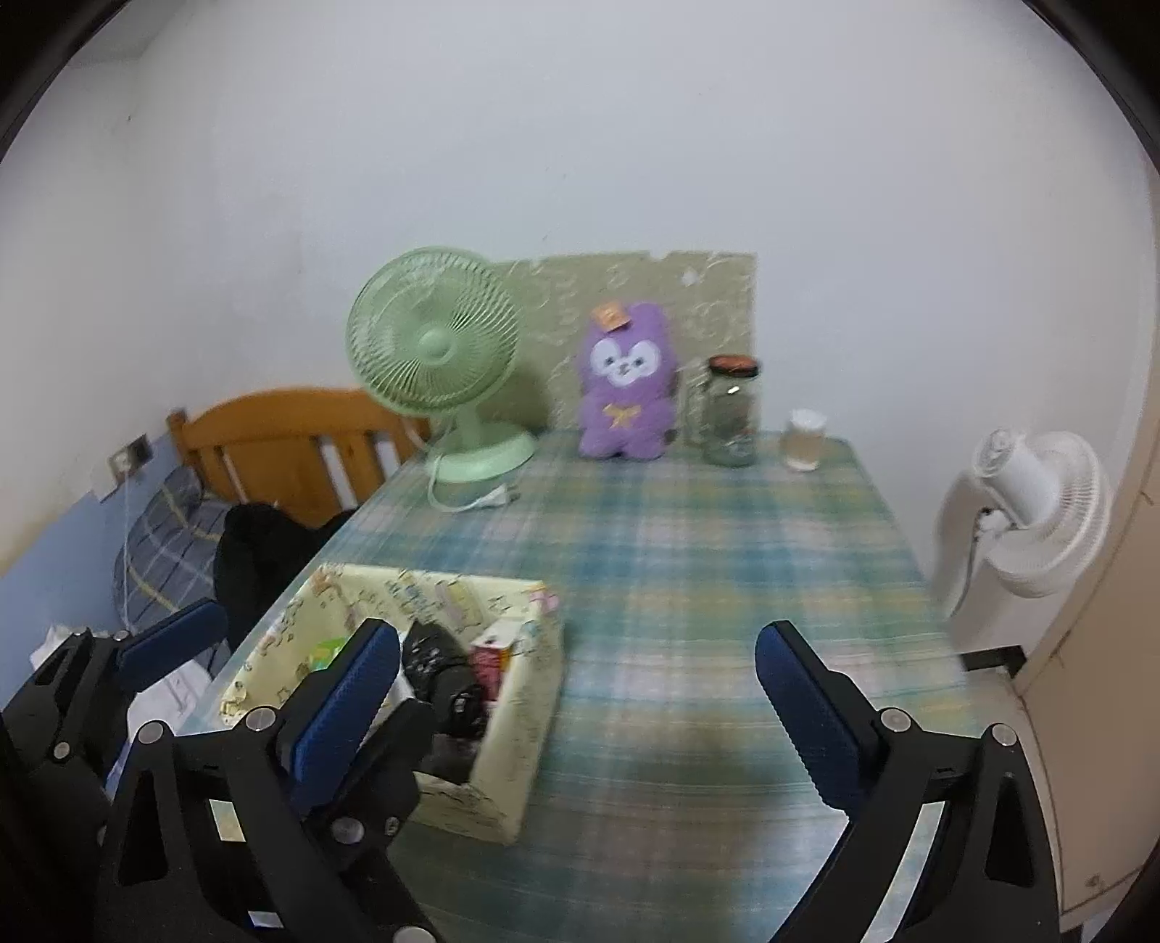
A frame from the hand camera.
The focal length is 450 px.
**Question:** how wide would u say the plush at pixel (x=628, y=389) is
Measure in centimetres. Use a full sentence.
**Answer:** The width of the plush at pixel (x=628, y=389) is 13 centimetres.

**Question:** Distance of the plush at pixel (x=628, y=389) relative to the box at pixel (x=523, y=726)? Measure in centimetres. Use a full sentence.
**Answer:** The estimated distance from the plush at pixel (x=628, y=389) to the box at pixel (x=523, y=726) is 46 centimetres.

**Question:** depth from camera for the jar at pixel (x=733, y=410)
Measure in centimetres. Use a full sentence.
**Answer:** From the lens, the jar at pixel (x=733, y=410) is about 55 centimetres away.

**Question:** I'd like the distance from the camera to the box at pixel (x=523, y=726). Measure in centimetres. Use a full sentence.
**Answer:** The box at pixel (x=523, y=726) lies at roughly 23 centimetres from the camera.

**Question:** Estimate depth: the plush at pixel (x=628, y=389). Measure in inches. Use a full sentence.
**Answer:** The plush at pixel (x=628, y=389) appears at a camera distance of 23 inches.

